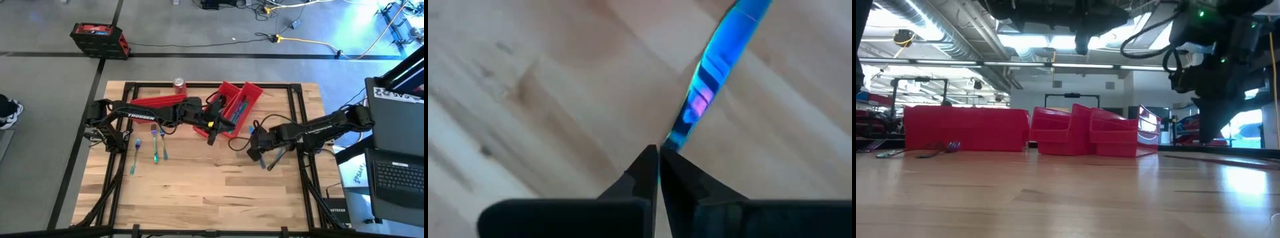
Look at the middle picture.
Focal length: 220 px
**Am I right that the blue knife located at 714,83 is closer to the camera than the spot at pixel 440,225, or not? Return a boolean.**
True

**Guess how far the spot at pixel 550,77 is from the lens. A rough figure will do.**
From the viewpoint of this photo, the spot at pixel 550,77 is 15 centimeters away.

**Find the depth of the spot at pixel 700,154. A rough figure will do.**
Seen from the camera, the spot at pixel 700,154 lies at a depth of 14 centimeters.

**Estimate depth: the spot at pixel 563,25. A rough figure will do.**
In this image, the depth of the spot at pixel 563,25 is roughly 14 centimeters.

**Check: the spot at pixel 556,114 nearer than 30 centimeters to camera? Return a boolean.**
True

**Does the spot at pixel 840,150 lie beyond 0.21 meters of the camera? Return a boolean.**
False

